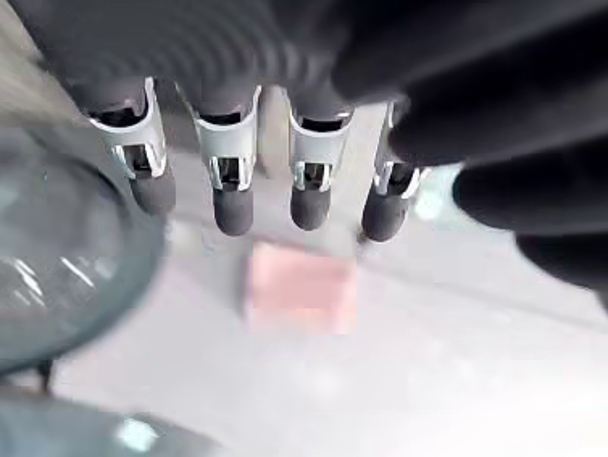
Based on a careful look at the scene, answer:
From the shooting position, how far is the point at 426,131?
0.079 meters

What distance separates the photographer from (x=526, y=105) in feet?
0.219

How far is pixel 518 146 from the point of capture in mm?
71

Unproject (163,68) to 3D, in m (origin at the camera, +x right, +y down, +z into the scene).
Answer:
(-0.028, -0.031, 0.105)

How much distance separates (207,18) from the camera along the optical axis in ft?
0.291

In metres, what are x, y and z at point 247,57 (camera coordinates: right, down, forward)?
(-0.010, -0.031, 0.097)

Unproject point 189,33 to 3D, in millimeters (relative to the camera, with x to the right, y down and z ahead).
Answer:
(-20, -34, 93)

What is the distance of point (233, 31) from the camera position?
0.091m

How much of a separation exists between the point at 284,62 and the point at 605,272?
0.068 meters

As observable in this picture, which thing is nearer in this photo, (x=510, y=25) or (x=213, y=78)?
(x=510, y=25)

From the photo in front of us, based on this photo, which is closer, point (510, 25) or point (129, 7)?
point (510, 25)

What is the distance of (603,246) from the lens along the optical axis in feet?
0.257

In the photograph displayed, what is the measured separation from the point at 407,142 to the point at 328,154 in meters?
0.095

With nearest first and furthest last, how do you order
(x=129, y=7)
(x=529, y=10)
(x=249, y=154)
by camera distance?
(x=529, y=10) → (x=129, y=7) → (x=249, y=154)

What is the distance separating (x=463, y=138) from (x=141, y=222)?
0.639m

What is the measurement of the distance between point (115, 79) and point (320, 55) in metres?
0.050

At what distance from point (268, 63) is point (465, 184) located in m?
0.044

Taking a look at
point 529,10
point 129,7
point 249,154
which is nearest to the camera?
point 529,10

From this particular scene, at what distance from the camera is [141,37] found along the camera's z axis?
0.315 feet

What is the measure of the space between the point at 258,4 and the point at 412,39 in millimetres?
27

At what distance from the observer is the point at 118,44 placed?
9.8cm

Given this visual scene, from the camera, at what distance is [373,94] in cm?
8.1

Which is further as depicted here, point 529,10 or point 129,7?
point 129,7
